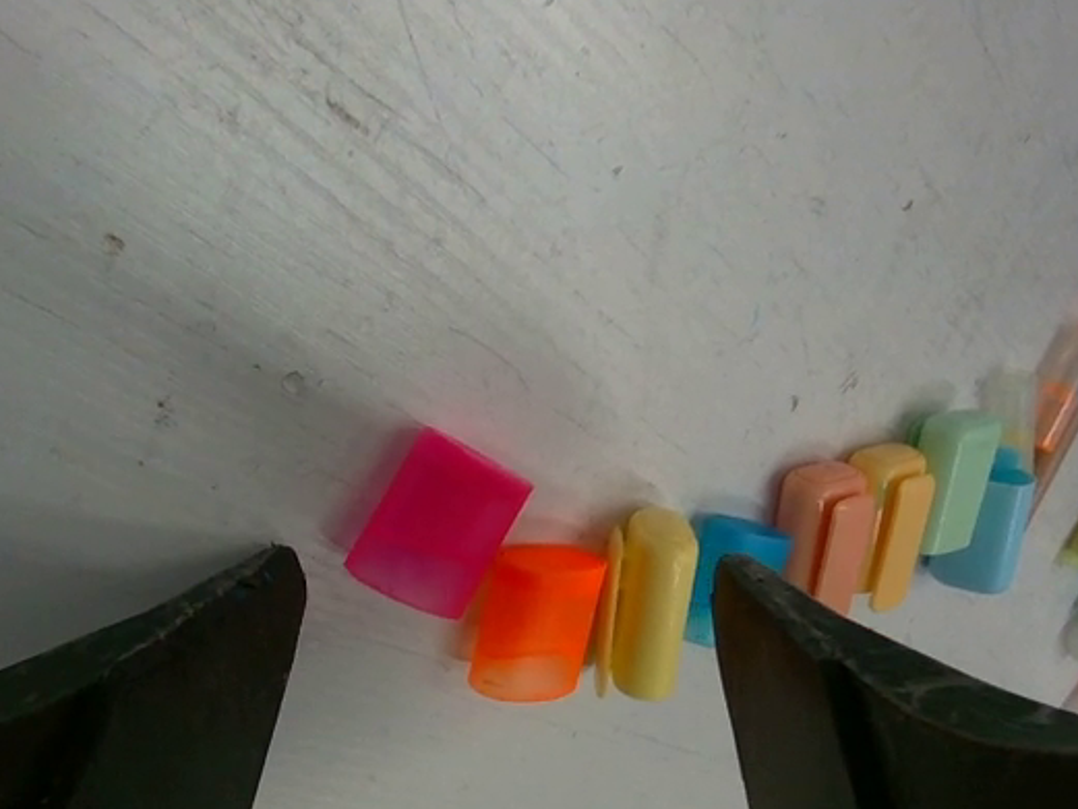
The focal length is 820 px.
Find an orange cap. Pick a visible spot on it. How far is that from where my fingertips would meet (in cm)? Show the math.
Where the fingertips would meet: pixel (501, 568), depth: about 14.9 cm
Orange cap: pixel (543, 588), depth: about 16.7 cm
Ahead = object depth - fingertip depth = 16.7 - 14.9 = 1.8 cm
Right of the fingertips: about 0.8 cm
Down from the fingertips: about 0.6 cm
Straight-line distance = sqrt(ahead^2 + right^2 + down^2) = sqrt(1.8^2 + 0.8^2 + 0.6^2) = 2.1 cm
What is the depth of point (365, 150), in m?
0.133
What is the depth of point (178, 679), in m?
0.103
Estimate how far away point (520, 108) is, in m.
0.143
